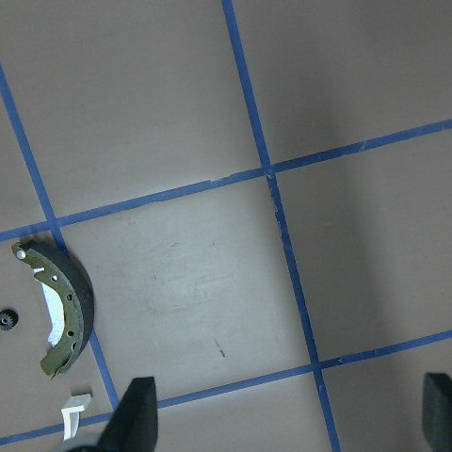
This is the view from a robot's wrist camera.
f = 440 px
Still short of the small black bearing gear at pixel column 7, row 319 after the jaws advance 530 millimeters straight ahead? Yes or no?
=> No
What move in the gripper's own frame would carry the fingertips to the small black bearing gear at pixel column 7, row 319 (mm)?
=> left by 289; down by 82; forward by 316
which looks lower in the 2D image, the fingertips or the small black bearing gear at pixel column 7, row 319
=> The fingertips
